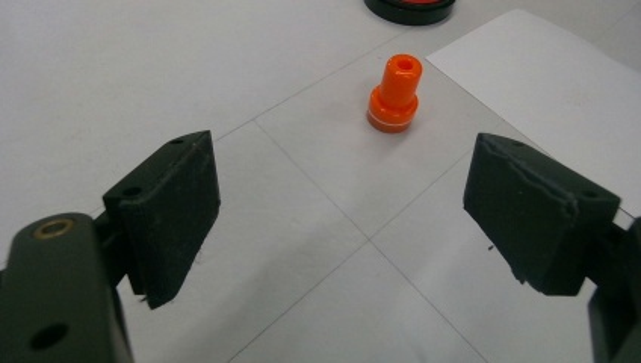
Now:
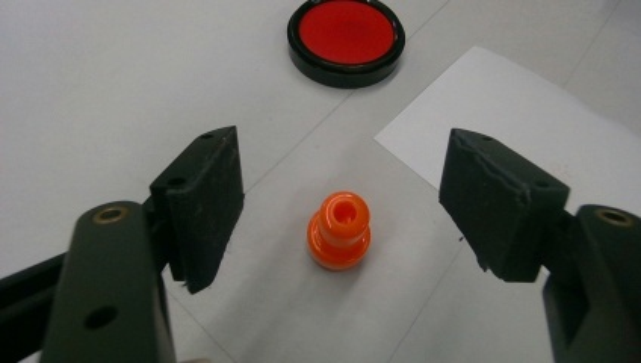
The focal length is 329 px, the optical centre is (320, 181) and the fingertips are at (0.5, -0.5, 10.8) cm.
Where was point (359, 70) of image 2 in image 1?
[417, 8]
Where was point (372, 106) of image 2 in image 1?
[426, 38]
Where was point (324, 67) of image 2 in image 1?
[390, 3]
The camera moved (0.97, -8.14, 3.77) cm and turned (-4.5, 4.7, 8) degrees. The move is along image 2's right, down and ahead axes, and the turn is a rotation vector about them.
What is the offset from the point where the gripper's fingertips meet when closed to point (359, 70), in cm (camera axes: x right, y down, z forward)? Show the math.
In image 1: (417, 8)
Lens distortion: small
Without the rotation = (417, 8) rotated by (4.5, -4.7, -8) degrees = (365, -33)
Parallax in y = -33 − 70 = -103 px
Pixels from centre = -33 − 181 = -214 px
Depth = (focal length × move down − pixels from centre × move ahead) ÷ parallax = (329 × (-8.14) − (-214) × 3.77) ÷ (-103) = (-2678.06 − (-806.78)) ÷ (-103) = -1871.28 ÷ (-103) = 18.2 cm
Right of the camera = (x − centre x) × depth ÷ focal length = (359 − 320) × 18.2 ÷ 329 = 2.2 cm
Down from the camera = (y − centre y) × depth ÷ focal length = (70 − 181) × 18.2 ÷ 329 = -6.1 cm
Offset = (right, down, depth) − fingertips = (2.2, -6.1, 18.2) − (0.5, -0.5, 10.8) = (1.7, -5.6, 7.4) cm
Between the fingers? no
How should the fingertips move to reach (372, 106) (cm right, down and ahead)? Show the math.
In image 1: (426, 38)
Lens distortion: small
Without the rotation = (426, 38) rotated by (4.5, -4.7, -8) degrees = (378, -2)
Parallax in y = -2 − 106 = -108 px
Pixels from centre = -2 − 181 = -183 px
Depth = (focal length × move down − pixels from centre × move ahead) ÷ parallax = (329 × (-8.14) − (-183) × 3.77) ÷ (-108) = (-2678.06 − (-689.91)) ÷ (-108) = -1988.15 ÷ (-108) = 18.4 cm
Right of the camera = (x − centre x) × depth ÷ focal length = (372 − 320) × 18.4 ÷ 329 = 2.9 cm
Down from the camera = (y − centre y) × depth ÷ focal length = (106 − 181) × 18.4 ÷ 329 = -4.2 cm
Offset = (right, down, depth) − fingertips = (2.9, -4.2, 18.4) − (0.5, -0.5, 10.8) = (2.4, -3.7, 7.6) cm
Between the fingers? no
